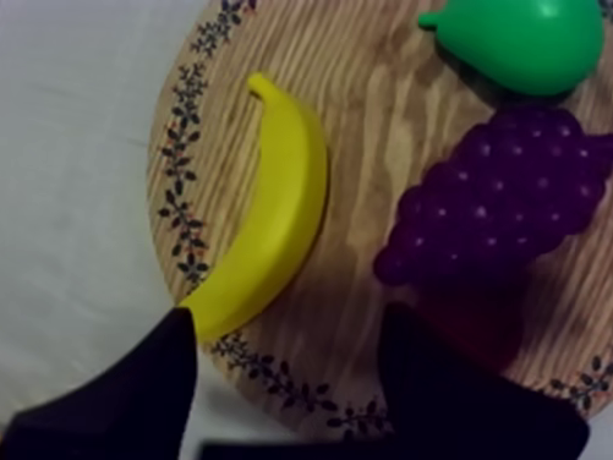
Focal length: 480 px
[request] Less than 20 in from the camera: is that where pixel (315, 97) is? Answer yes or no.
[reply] yes
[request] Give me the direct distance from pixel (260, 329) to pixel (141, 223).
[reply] 4.3 in
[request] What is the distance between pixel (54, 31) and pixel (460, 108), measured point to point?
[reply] 13.1 in
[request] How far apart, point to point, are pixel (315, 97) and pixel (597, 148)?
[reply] 6.3 in
